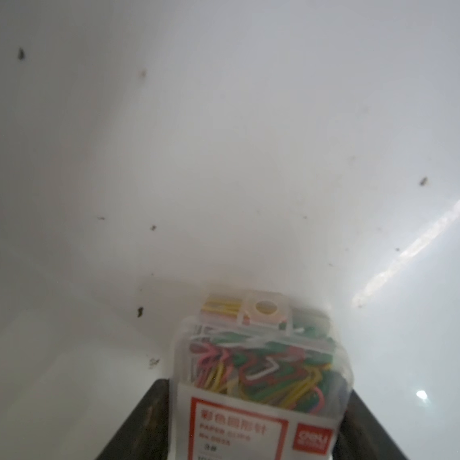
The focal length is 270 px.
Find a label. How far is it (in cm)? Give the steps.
Pixel: (237, 439)
Edge pixels: (189, 431), (281, 454)
Span in the image = √((281 - 189)² + (454 - 431)²) = 95 px
True span ≈ 2.9 cm
Distance = focal length · true span / span in the image = 270 · 2.9 / 95 = 8.2 cm
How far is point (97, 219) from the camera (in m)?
0.095
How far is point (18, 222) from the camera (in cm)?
9.9
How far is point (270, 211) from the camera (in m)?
0.089
